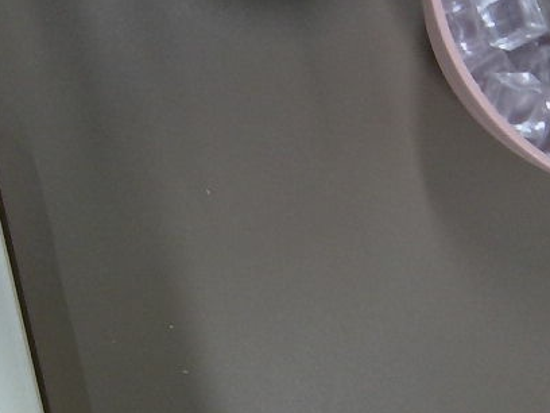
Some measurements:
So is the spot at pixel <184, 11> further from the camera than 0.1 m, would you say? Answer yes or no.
yes

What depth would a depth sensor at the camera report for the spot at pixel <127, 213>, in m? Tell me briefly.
Roughly 0.333 m from the viewpoint.

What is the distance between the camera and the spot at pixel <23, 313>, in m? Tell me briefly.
About 0.333 m from the camera.

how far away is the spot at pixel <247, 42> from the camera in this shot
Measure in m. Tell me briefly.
0.333 m from the camera.

